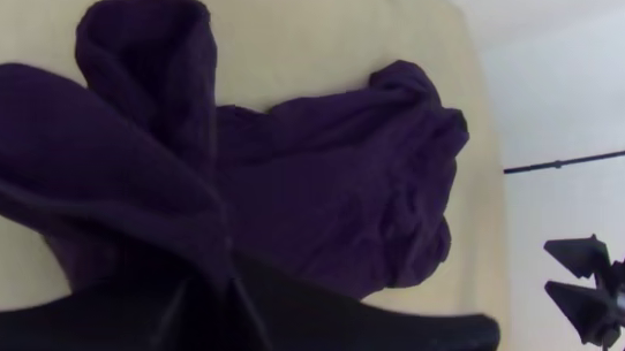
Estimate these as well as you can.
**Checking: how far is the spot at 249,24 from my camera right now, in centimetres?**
33 centimetres

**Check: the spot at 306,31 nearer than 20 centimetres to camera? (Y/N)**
N

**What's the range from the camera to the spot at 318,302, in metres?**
0.07 metres

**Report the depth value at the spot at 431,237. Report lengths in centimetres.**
40 centimetres

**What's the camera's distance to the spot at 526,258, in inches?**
52 inches

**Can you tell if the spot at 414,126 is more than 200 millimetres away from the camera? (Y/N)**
Y

